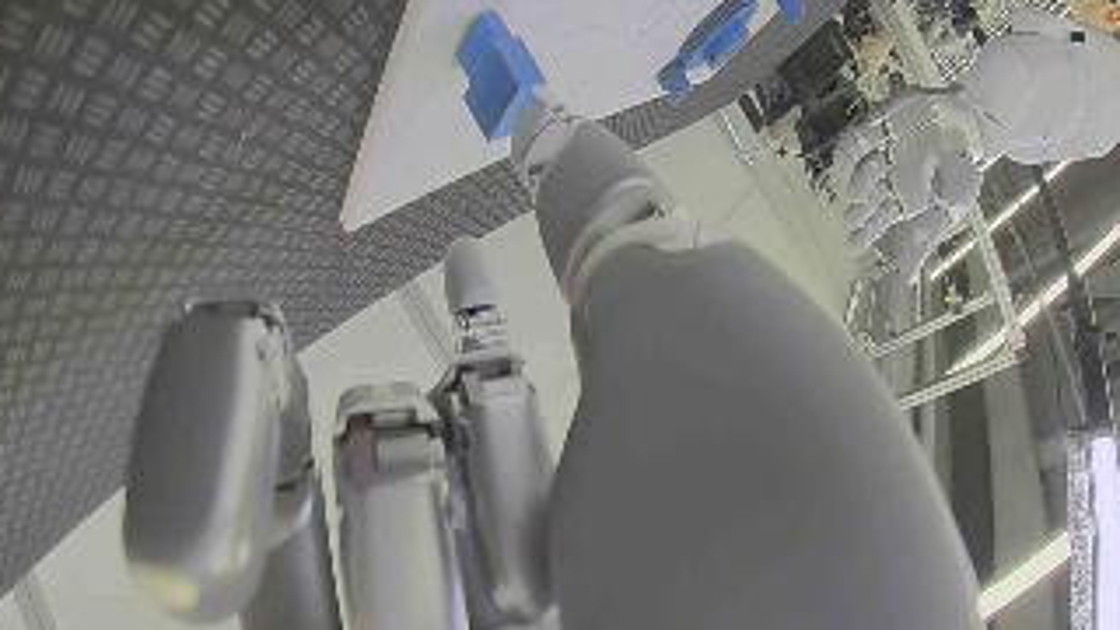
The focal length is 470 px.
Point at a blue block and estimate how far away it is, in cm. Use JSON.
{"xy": [498, 71], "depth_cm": 12.1}
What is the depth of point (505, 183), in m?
0.330
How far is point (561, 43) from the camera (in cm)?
16.8
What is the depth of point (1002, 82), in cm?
27.7
